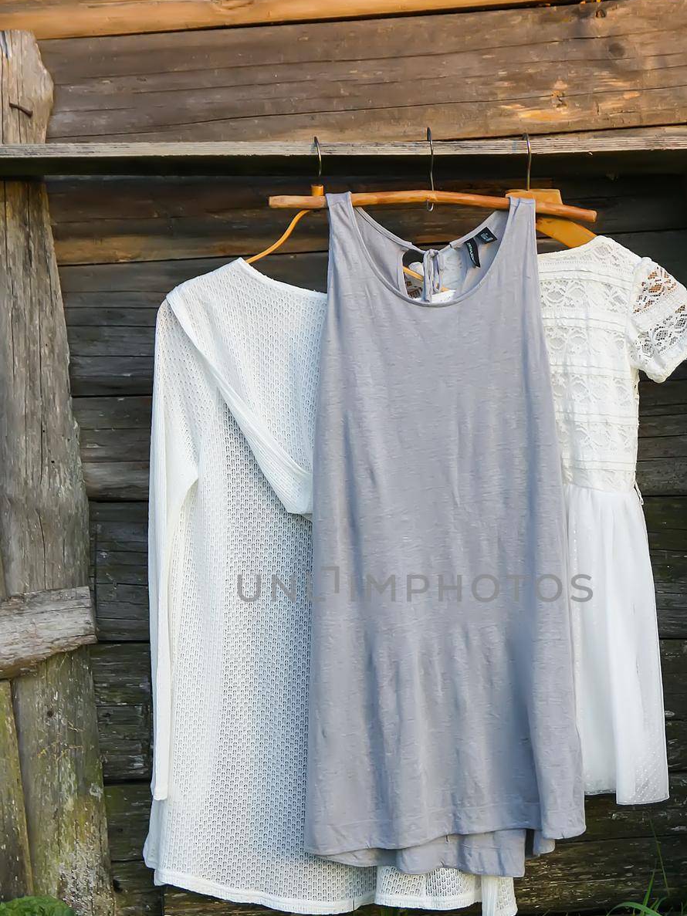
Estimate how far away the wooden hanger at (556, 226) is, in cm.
175.3
